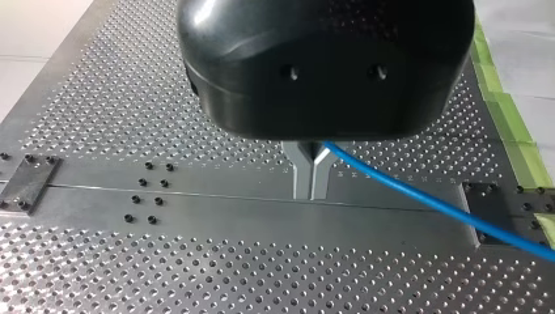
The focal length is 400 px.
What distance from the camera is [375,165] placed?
58.6cm

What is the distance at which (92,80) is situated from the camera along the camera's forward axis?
702 mm

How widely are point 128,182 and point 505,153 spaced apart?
21.92 inches

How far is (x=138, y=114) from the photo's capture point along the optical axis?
648 millimetres

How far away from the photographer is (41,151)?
1.938 ft

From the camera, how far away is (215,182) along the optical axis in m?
0.56

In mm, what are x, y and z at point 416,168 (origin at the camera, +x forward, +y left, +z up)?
(585, -198, 2)

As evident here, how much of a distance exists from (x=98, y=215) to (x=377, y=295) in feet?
1.19

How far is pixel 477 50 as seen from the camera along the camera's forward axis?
0.79 m

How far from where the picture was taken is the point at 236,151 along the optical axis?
600 mm

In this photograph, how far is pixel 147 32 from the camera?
0.81 metres

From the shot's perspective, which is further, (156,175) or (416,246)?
(156,175)

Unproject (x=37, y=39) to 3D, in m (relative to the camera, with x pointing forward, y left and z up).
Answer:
(0.785, 0.482, 0.255)

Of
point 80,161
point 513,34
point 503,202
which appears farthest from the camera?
point 513,34

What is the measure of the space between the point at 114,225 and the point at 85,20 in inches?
20.97

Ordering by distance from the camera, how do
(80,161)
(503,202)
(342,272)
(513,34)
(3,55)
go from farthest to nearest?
(513,34)
(3,55)
(80,161)
(503,202)
(342,272)

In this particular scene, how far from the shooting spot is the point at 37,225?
50.8cm

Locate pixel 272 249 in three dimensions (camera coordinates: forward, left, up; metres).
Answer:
(0.492, 0.011, -0.099)

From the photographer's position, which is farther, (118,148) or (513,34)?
(513,34)

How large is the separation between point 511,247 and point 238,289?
34.2 centimetres

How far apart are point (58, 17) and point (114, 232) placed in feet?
1.91

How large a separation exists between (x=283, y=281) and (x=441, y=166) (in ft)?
0.97

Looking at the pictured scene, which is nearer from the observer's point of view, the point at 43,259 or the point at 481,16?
the point at 43,259
